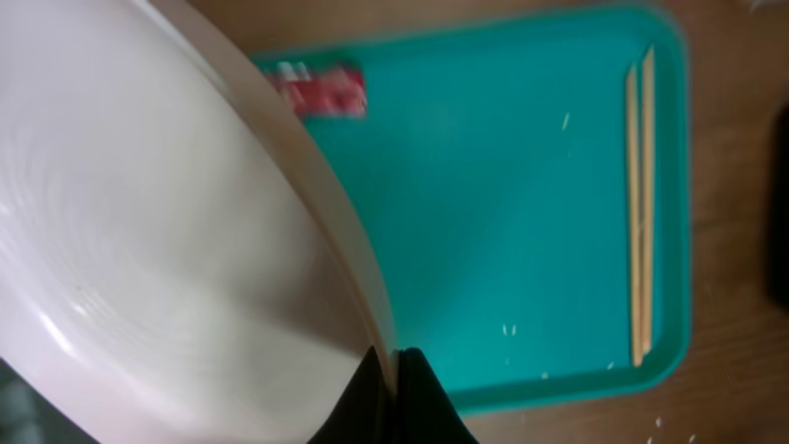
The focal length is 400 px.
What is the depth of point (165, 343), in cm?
16.9
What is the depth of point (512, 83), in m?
0.295
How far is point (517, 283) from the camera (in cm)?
32.5
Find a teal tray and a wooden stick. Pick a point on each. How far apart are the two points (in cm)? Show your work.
Teal tray: pixel (483, 185), depth ≈ 31.0 cm
Wooden stick: pixel (634, 211), depth ≈ 31.3 cm
Offset in the image plane ≈ 12.1 cm
Depth offset = 31.3 - 31.0 = 0.3 cm
Distance = √(offset in the image plane² + depth offset²) = √(12.1² + 0.3²) = 12.1 cm
